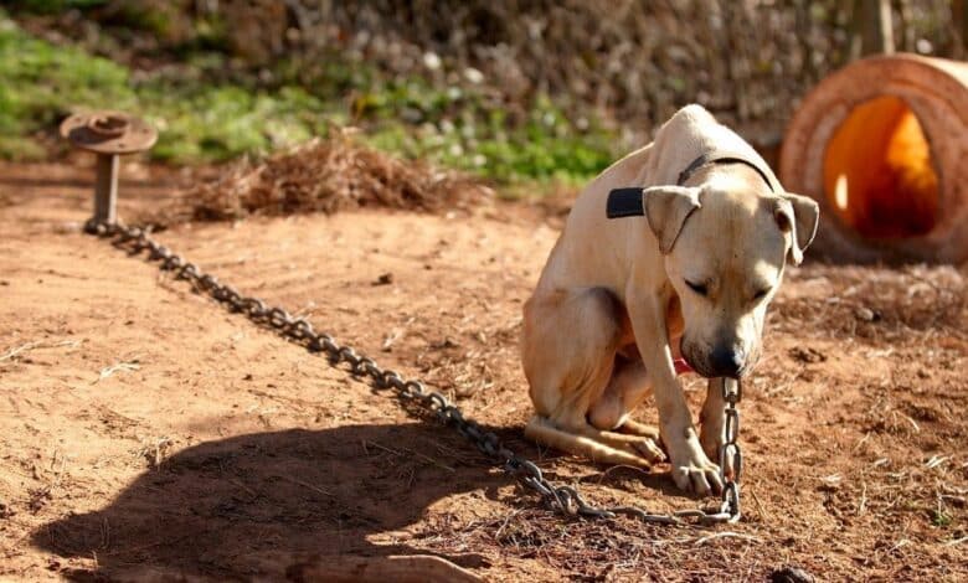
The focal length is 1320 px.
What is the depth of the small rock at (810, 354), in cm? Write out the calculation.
Endpoints: (788, 354), (826, 357)
Actual size ≈ 20.6 cm
Size in the image = √((826 − 788)² + (357 − 354)²) = 38 px
Depth = focal length × actual size / size in the image = 1320 × 20.6 / 38 = 715.6 cm
